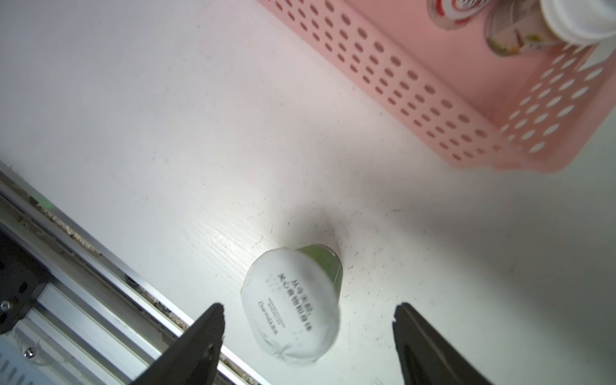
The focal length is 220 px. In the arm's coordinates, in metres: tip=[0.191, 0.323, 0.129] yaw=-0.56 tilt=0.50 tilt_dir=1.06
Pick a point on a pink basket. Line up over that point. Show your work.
Pink basket: at (525, 119)
Where the gripper would land: (313, 250)
Offset right in the image ~ 0.174 m
Offset up in the image ~ 0.109 m
Image right, in the arm's axes = (cos(yaw), sin(yaw)) = (cos(-0.56), sin(-0.56)) = (0.847, -0.531)
Image up, in the arm's axes = (-sin(yaw), cos(yaw)) = (0.531, 0.847)
Move = offset right * image right + offset up * image up = 0.174 * (0.847, -0.531) + 0.109 * (0.531, 0.847) = (0.205, 0.000) m
New position = tip + move = (0.191, 0.323) + (0.205, 0.000) = (0.396, 0.323) m
Length of the move = sqrt(0.205**2 + 0.000**2) = 0.205 m
Lined up already (within 0.02 m)? 0.205 >= 0.02, so no
